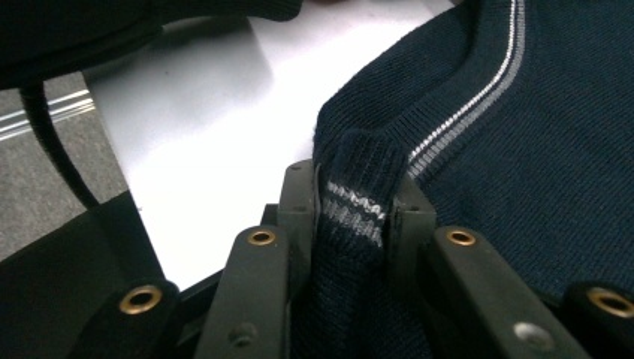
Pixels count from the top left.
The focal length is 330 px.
For the log: distance between the garment near (539, 150) and the spot at pixel (356, 135)? -> 84 mm
If I'm looking through this camera, how far away is the garment near (539, 150)? -> 128 mm
How far off is the spot at pixel (367, 21) from whoever took this picture? -> 170 mm
